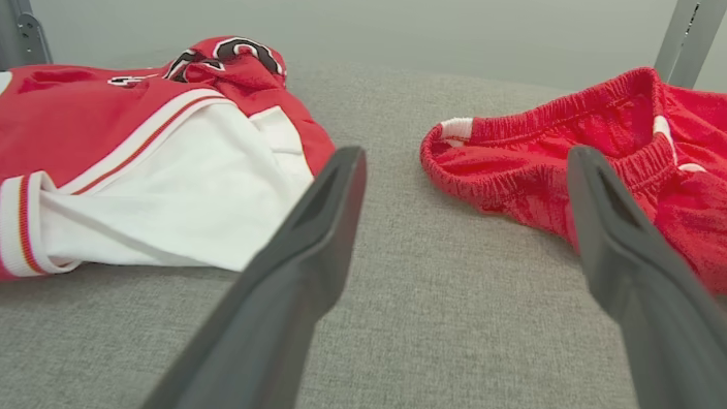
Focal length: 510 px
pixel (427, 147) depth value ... 30.5 cm.
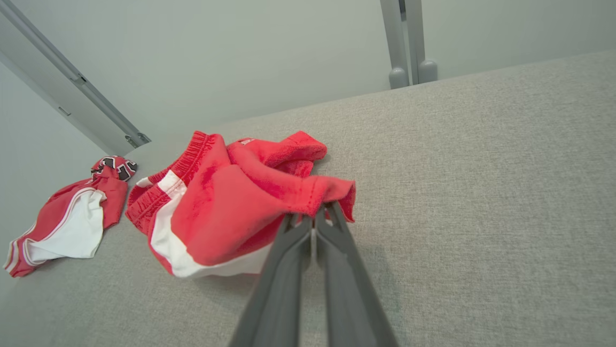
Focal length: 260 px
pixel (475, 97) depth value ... 30.4 cm.
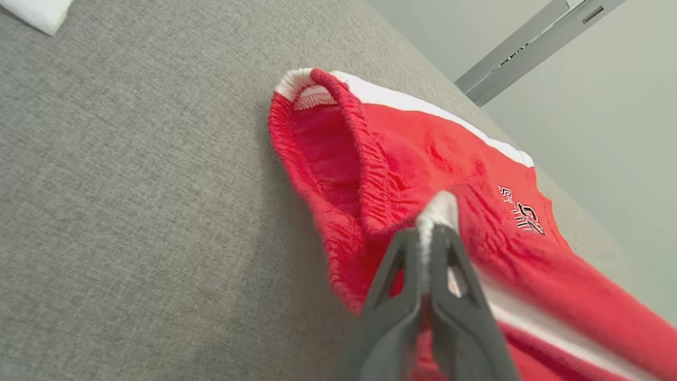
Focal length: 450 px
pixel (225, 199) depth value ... 20.2 cm.
